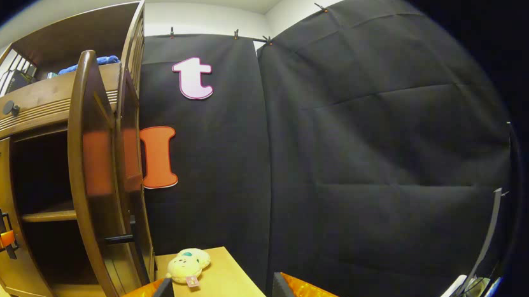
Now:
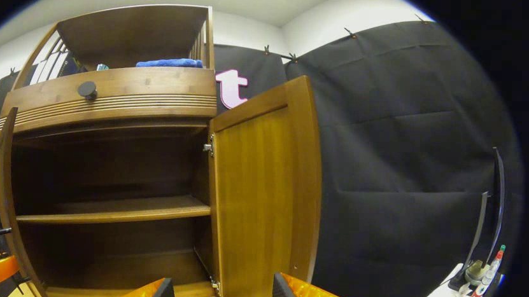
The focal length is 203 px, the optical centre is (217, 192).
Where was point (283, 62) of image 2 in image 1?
[256, 45]
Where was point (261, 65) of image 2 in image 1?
[229, 50]
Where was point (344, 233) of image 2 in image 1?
[326, 234]
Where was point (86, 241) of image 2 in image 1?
[54, 241]
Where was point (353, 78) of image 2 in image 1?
[329, 52]
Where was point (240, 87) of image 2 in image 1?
[203, 75]
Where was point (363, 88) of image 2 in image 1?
[341, 61]
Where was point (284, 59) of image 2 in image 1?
[257, 42]
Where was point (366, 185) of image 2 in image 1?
[350, 176]
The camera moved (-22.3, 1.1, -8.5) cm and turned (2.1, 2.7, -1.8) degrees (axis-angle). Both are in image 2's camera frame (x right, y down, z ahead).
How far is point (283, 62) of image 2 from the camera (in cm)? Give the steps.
Same point in image 1: (256, 45)
Lens distortion: too large to triangulate
Depth by eye ≈ 109.3 cm
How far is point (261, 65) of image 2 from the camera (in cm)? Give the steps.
Same point in image 1: (229, 50)
Lens distortion: too large to triangulate
Depth by eye ≈ 102.9 cm
